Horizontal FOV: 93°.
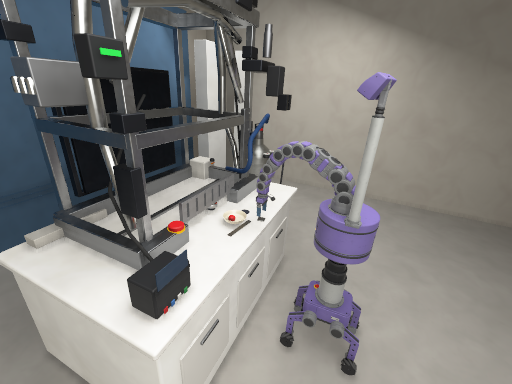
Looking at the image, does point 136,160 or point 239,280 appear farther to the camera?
point 239,280

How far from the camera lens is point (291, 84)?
166.69 inches

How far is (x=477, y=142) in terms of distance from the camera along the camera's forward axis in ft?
11.304

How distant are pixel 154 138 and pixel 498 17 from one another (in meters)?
4.278

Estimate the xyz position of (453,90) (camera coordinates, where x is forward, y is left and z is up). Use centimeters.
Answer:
(336.3, -271.5, 139.5)

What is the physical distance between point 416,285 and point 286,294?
4.345 ft

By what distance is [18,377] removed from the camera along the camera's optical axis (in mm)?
1509

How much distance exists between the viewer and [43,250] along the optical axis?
1366 mm

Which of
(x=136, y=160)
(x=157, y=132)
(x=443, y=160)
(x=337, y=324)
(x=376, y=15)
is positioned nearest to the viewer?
(x=136, y=160)

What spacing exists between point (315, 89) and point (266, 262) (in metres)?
3.188

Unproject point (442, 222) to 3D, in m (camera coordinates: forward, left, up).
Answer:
(3.647, -2.780, -0.455)

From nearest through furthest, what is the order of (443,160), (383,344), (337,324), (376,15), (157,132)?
(157,132), (337,324), (383,344), (376,15), (443,160)

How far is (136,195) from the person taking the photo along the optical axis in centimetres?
114.8

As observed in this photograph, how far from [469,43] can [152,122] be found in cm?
399.4

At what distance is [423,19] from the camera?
324.6 cm

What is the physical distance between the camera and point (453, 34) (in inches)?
124.96

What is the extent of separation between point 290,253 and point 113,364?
1.921 metres

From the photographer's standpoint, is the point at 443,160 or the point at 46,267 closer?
the point at 46,267

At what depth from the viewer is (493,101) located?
3.232m

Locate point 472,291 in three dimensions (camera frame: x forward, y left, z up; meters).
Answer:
(2.387, -2.112, -0.971)

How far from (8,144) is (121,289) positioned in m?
2.138

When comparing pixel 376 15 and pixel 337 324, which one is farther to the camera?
pixel 376 15

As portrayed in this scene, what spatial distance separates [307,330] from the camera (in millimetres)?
1908
